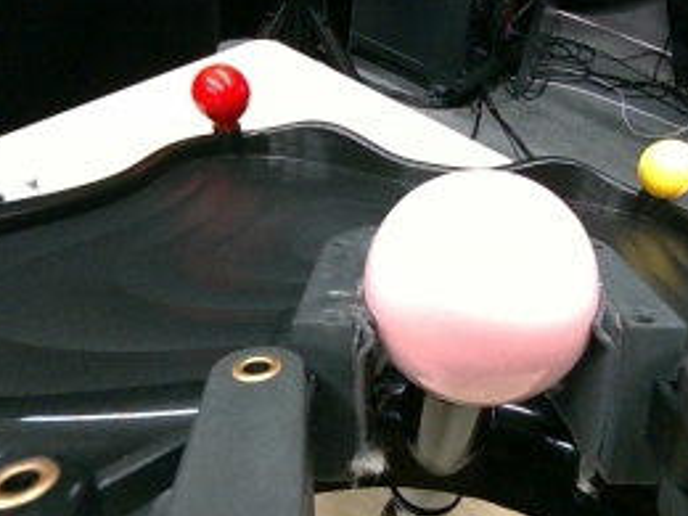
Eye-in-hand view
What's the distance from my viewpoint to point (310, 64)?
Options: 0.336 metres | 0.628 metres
0.628 metres
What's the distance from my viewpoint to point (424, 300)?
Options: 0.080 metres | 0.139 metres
0.080 metres
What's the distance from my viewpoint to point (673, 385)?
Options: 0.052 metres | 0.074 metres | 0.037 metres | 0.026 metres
0.074 metres
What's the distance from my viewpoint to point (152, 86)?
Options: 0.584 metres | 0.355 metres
0.584 metres
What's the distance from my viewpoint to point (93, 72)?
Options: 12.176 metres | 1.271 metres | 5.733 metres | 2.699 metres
1.271 metres
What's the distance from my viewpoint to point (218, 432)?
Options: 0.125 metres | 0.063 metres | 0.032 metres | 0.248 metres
0.063 metres
